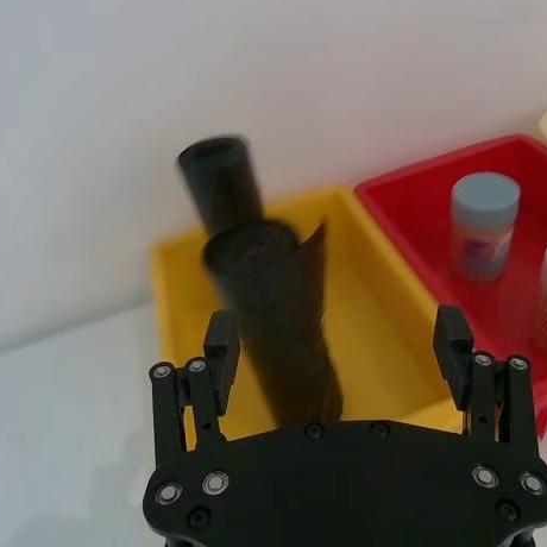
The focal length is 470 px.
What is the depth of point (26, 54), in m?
0.29
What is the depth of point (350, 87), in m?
0.39
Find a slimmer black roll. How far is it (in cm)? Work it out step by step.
Location: (217, 165)
Endpoints: (190, 193), (252, 172)
Size in pixels = √((252 - 190)² + (193 - 172)²) = 65 px
True size ≈ 4.3 cm
Distance = focal length × true size / size in pixels = 470 × 4.3 / 65 = 31.1 cm
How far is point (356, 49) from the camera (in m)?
0.38
